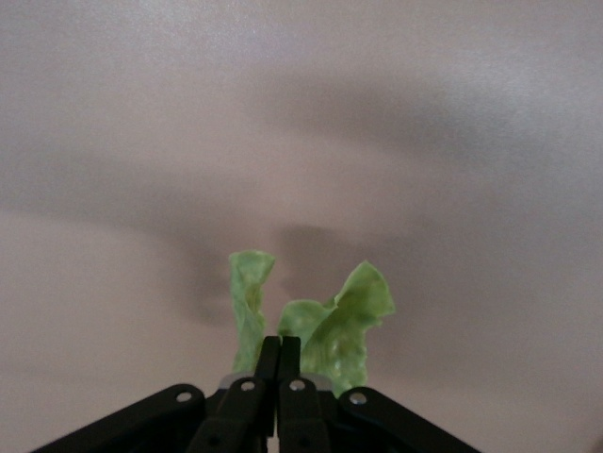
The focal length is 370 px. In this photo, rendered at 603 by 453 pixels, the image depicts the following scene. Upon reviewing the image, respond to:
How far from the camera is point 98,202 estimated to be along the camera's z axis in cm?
25.3

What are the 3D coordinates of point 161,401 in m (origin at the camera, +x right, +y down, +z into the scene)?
(-0.042, 0.050, 0.107)

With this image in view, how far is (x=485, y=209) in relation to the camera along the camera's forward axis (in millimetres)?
264

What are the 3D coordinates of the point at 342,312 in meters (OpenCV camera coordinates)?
(0.019, 0.042, 0.185)

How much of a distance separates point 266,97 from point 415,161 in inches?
4.22

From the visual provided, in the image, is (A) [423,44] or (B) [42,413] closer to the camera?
(A) [423,44]

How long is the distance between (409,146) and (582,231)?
15.4cm

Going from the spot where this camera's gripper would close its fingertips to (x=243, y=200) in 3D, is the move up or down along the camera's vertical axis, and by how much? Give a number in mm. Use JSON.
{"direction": "up", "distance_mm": 83}

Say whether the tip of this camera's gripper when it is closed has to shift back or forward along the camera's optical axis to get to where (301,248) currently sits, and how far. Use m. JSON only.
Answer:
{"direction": "forward", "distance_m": 0.108}

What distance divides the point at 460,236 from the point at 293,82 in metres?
0.163

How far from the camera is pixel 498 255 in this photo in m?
0.280

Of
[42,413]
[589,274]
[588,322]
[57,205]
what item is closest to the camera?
[57,205]

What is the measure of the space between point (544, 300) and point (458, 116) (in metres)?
0.176

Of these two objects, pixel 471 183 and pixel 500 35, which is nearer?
pixel 500 35

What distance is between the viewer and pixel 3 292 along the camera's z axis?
0.282 metres

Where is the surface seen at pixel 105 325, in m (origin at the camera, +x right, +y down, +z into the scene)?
(-0.163, 0.078, 0.298)

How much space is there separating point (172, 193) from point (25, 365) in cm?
21.7

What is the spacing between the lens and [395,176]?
25.1cm

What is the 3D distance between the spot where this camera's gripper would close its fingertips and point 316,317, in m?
0.028

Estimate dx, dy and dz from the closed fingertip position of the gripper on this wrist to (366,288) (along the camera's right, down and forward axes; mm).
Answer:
(42, -33, 22)

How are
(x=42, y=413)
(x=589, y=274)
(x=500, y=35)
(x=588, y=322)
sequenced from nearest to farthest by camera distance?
(x=500, y=35) → (x=589, y=274) → (x=588, y=322) → (x=42, y=413)

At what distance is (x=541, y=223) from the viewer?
0.269 m

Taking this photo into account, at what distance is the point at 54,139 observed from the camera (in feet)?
0.769

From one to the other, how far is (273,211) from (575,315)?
26.9 centimetres

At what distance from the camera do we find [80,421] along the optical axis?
0.345 m

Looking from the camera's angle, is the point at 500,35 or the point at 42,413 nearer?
the point at 500,35

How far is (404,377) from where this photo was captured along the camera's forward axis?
33.2 cm
